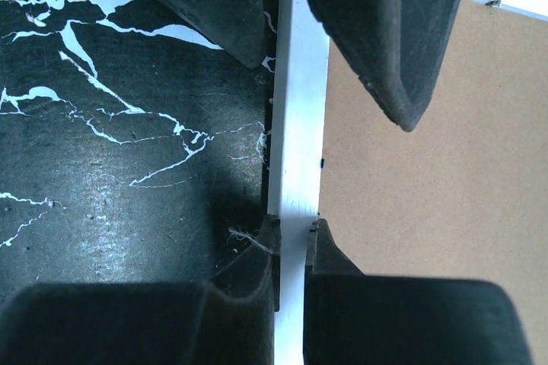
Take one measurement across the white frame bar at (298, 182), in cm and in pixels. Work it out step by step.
True size ≈ 2.3 cm
Endpoints: (269, 181), (319, 184)
Apparent size = √((319 - 269)² + (184 - 181)²) = 50 px
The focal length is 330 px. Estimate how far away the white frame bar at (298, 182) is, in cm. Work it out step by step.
Depth = focal length × true size / apparent size = 330 × 2.3 / 50 = 15.2 cm
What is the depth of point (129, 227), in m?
0.146
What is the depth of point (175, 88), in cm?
14.5
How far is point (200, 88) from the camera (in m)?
0.149
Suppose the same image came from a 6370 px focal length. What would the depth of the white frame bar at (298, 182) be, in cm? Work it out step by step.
Depth = focal length × true size / apparent size = 6370 × 2.3 / 50 = 293.0 cm
